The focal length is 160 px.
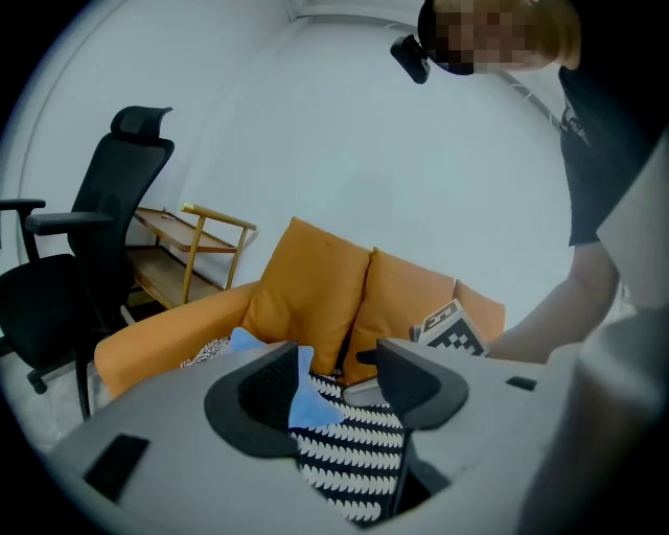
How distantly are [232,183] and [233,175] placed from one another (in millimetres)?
48

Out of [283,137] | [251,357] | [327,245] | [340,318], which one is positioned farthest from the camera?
[283,137]

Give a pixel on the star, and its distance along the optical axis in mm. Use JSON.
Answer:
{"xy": [305, 403], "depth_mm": 268}

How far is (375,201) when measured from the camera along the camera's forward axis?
25.05 inches

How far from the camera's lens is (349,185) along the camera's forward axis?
64.1 cm

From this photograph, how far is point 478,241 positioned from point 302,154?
929 millimetres

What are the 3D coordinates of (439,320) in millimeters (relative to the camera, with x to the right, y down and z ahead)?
(128, 70, 170)

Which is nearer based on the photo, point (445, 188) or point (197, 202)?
point (445, 188)

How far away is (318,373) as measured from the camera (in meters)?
0.470

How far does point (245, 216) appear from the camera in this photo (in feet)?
2.284

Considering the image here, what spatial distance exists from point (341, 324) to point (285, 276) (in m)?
0.247

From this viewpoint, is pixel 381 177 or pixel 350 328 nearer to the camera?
pixel 350 328

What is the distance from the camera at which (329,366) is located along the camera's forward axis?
1.572ft

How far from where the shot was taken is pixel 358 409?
373mm

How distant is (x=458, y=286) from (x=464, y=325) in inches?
22.40

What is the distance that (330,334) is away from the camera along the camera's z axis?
1.609ft

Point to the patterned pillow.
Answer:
(349, 449)

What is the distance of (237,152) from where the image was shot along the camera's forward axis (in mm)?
667

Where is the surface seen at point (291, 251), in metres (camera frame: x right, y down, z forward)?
(-0.162, -0.046, 0.558)
